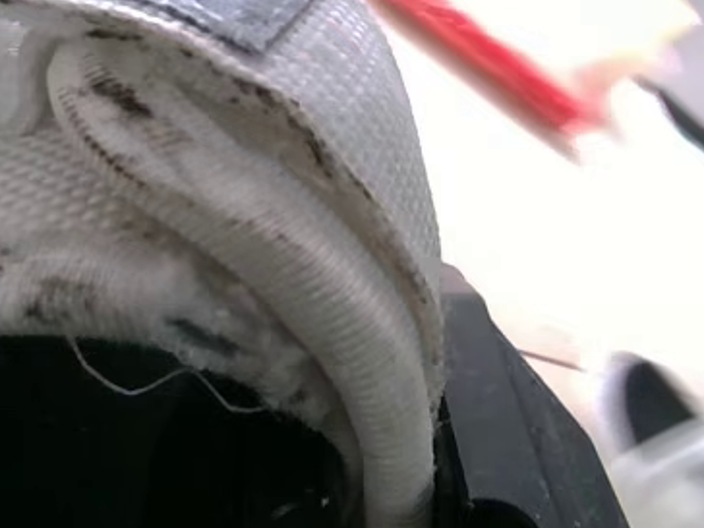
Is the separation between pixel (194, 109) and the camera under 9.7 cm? Yep
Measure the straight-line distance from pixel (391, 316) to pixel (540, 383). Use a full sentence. Taking depth into account, pixel (391, 316) and pixel (540, 383) are 2.2 cm apart.
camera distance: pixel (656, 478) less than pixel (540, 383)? Nope
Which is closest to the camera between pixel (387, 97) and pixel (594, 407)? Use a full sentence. Looking at pixel (387, 97) and pixel (594, 407), what sits nearer the lens is pixel (387, 97).
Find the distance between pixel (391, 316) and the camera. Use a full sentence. In camera coordinates, pixel (391, 316) has a depth of 5.9 cm.
